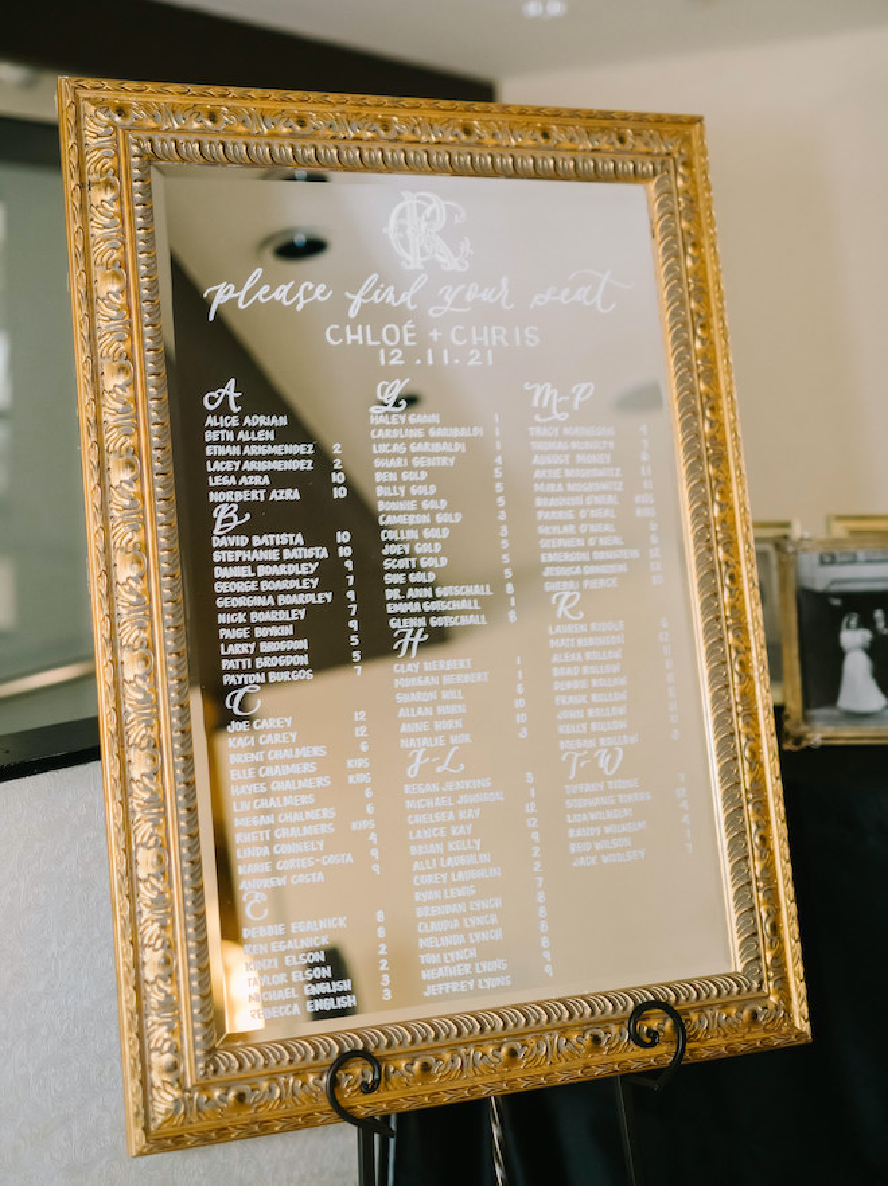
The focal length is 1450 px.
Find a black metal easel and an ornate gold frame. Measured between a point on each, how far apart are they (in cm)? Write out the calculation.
Black metal easel: at (365, 1124), depth ~ 141.8 cm
Ornate gold frame: at (156, 636), depth ~ 143.8 cm
Gap in the image plane ~ 52.0 cm
Depth gap = 143.8 - 141.8 = 2.0 cm
Total distance = sqrt(gap in the image plane**2 + depth gap**2) = sqrt(52.0**2 + 2.0**2) = 52.0 cm
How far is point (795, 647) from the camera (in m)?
1.89
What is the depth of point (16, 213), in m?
1.70
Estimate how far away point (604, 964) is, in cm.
149.6
